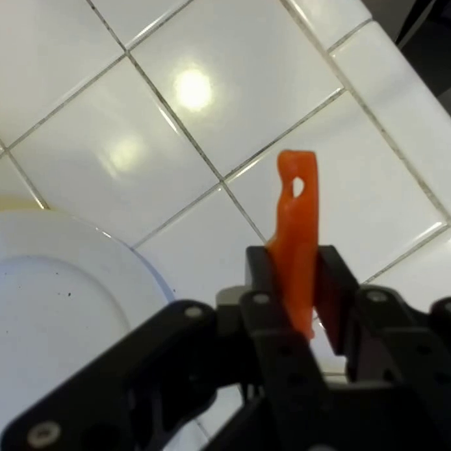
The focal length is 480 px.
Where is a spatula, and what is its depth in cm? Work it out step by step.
Pixel: (299, 210)
Edge pixels: (267, 243), (318, 246)
Apparent size = √((318 - 267)² + (246 - 243)²) = 51 px
Actual size ≈ 1.7 cm
Depth = focal length · actual size / apparent size = 480 · 1.7 / 51 = 16.0 cm
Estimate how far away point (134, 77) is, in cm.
33.1
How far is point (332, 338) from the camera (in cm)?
14.6
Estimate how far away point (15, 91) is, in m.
0.34
